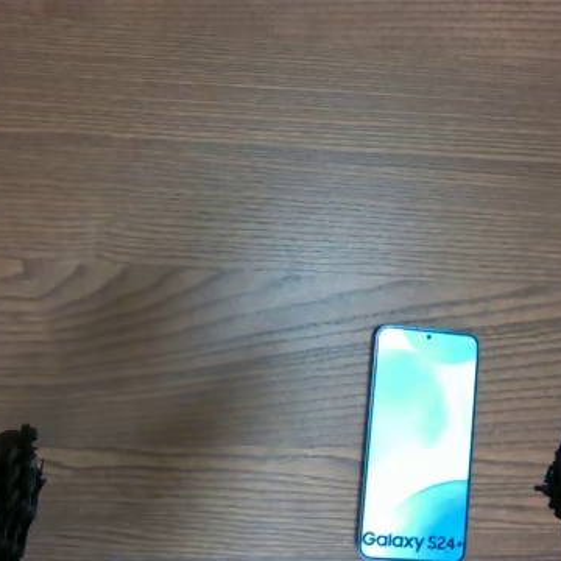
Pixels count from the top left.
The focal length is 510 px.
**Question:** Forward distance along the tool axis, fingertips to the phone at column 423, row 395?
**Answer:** roughly 20.9 centimeters

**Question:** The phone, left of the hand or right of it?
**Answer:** right

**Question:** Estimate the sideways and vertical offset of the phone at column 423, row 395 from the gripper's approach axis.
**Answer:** right: 9.9 centimeters, down: 15.2 centimeters

